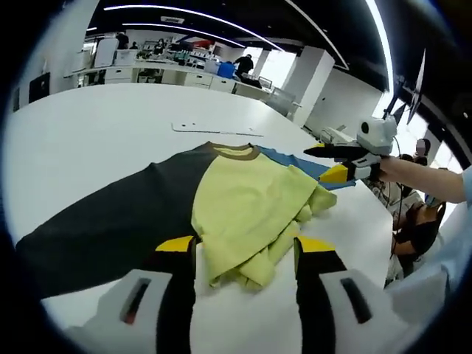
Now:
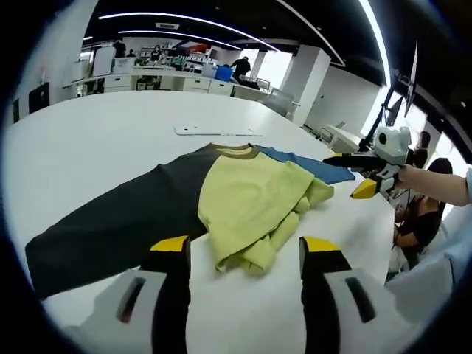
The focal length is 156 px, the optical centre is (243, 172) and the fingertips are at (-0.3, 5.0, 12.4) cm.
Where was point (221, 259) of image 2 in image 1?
[216, 275]
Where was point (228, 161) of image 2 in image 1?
[227, 162]
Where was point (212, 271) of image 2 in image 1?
[206, 287]
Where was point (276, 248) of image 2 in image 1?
[275, 262]
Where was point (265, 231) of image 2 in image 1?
[264, 244]
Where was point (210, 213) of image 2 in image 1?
[205, 221]
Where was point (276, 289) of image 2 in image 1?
[273, 304]
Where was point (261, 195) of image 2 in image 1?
[261, 202]
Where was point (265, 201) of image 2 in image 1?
[265, 209]
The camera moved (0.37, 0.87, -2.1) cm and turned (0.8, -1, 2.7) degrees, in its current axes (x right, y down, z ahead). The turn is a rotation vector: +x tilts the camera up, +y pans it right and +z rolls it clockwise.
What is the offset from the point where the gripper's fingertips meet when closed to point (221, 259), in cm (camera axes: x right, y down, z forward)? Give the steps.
In image 1: (216, 275)
Lens distortion: too large to triangulate
Depth by eye ≈ 14.2 cm
Right of the camera ≈ -2.3 cm
Down from the camera ≈ 8.9 cm
Offset = (right, down, depth) - fingertips = (-2.3, 8.9, 14.2) - (-0.3, 5.0, 12.4) = (-2.0, 3.9, 1.8) cm
If I closed now, would that point be between the fingertips? no
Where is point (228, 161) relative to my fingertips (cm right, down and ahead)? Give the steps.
In image 1: (227, 162)
Lens distortion: small
Corrected for the turn = (227, 162) rotated by (-0.8, 1, -2.7) degrees = (229, 165)
Shift in y = 165 - 161 = 4 px, too small to triangulate
Depth by eye ≈ 31.4 cm
Right of the camera = (x - centre x) × depth / focal length = (228 - 243) × 31.4 / 156 = -3.0 cm
Down from the camera = (y - centre y) × depth / focal length = (161 - 172) × 31.4 / 156 = -2.2 cm
Offset = (right, down, depth) - fingertips = (-3.0, -2.2, 31.4) - (-0.3, 5.0, 12.4) = (-2.7, -7.2, 19.0) cm
If I closed now, would that point be between the fingertips? no
